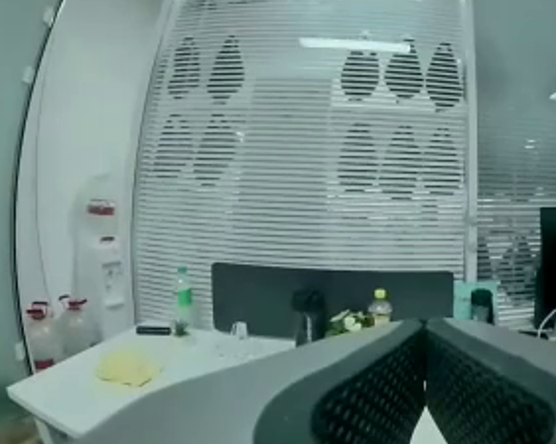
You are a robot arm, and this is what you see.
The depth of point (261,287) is 100.7 cm.
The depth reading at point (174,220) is 118.2 cm.
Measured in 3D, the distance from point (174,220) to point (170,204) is 6.0 cm.
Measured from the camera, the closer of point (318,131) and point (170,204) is point (318,131).
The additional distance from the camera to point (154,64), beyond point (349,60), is 18.3 cm.
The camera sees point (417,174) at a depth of 92.2 cm.
